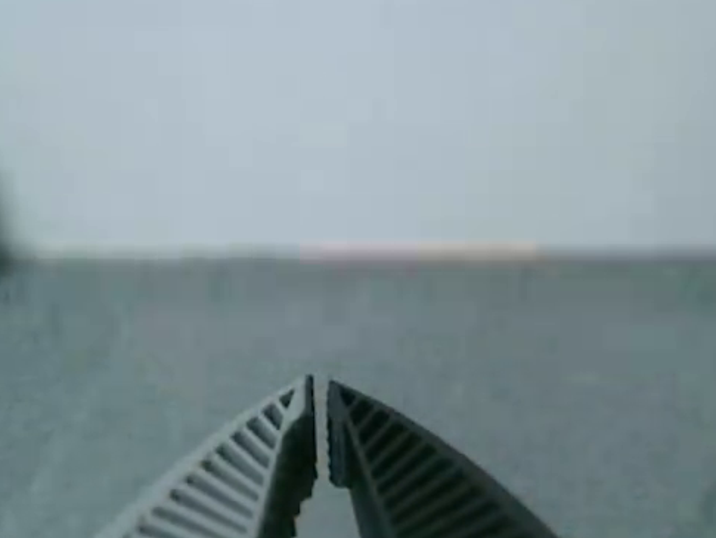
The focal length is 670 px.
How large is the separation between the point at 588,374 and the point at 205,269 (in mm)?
306

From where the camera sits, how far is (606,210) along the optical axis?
1.734ft

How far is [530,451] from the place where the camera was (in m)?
0.367

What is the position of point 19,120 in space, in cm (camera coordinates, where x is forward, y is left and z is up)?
(50.3, 25.0, 10.9)

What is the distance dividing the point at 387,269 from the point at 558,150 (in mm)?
161

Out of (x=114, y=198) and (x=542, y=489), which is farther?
(x=114, y=198)

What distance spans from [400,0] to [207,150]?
0.177m

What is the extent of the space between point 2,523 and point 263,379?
0.159 m

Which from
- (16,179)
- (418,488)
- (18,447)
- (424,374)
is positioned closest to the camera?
(418,488)

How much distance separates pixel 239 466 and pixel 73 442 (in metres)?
0.320

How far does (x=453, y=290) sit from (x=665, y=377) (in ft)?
0.530

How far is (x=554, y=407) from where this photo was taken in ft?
1.307

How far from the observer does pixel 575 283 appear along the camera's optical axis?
52.3cm

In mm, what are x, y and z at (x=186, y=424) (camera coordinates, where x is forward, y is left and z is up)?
(388, 100, -91)

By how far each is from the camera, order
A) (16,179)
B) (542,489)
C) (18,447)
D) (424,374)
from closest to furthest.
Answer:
(542,489), (18,447), (424,374), (16,179)

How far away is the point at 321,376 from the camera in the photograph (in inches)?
16.74

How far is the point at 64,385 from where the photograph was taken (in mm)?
420

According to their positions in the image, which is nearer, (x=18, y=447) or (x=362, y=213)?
(x=18, y=447)

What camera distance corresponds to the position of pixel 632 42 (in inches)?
18.46

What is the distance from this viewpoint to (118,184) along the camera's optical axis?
0.526 meters

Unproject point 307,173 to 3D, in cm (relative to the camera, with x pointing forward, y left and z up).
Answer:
(51.8, 3.9, 7.3)

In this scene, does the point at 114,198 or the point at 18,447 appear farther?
the point at 114,198

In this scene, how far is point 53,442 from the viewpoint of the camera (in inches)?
14.84
